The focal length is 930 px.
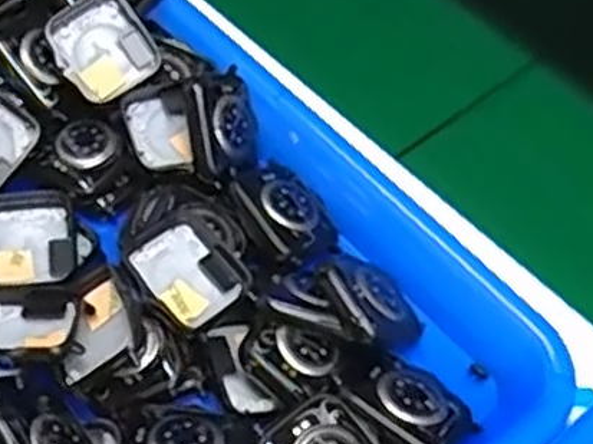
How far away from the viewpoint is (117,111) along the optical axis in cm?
37.5

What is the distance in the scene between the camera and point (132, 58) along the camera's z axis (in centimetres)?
38.8

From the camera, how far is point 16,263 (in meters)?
0.35

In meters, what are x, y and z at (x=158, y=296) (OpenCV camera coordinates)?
(-0.050, 0.027, 0.332)

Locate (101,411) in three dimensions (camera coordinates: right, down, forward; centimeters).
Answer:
(-6.8, 6.6, 31.5)

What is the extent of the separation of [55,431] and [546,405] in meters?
0.17

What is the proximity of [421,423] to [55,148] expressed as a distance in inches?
7.02

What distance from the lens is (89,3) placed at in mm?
382

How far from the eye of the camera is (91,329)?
1.067 ft

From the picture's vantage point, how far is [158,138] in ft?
1.25

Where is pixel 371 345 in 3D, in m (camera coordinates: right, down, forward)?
(0.026, 0.045, 0.340)

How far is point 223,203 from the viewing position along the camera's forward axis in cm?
37.3

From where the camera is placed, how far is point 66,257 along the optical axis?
0.35 meters

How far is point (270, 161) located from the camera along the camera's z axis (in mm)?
389
